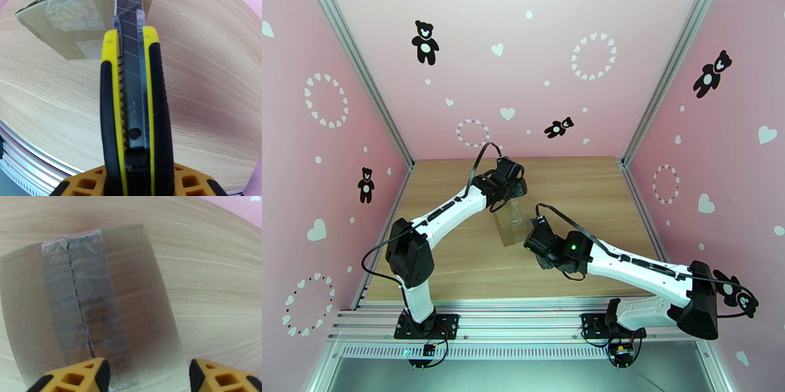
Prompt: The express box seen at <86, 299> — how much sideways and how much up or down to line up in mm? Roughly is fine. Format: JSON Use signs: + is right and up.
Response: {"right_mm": -45, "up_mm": 25}

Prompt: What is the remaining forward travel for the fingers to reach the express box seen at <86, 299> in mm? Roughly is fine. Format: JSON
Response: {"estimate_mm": 34}

